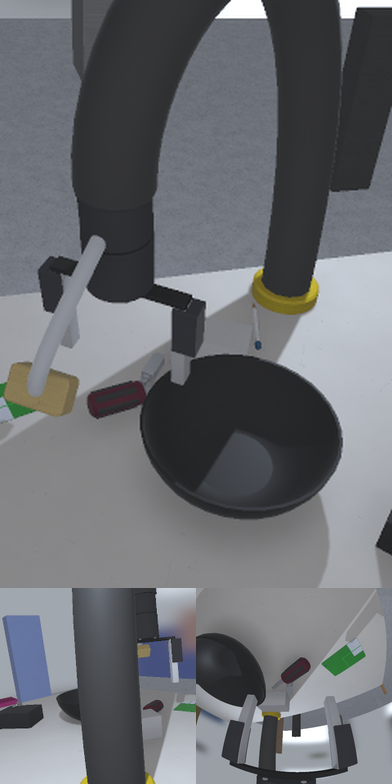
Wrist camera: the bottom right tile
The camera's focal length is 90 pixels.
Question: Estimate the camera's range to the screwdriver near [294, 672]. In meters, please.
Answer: Approximately 0.156 m

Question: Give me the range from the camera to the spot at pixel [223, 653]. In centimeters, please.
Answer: Approximately 14.5 cm

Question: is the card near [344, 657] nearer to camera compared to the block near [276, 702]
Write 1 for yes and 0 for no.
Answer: 1

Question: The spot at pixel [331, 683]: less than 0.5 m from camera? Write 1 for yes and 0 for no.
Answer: 1

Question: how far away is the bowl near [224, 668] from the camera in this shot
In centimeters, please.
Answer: Approximately 17.9 cm

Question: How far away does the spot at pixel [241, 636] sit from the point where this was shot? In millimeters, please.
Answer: Approximately 125 mm

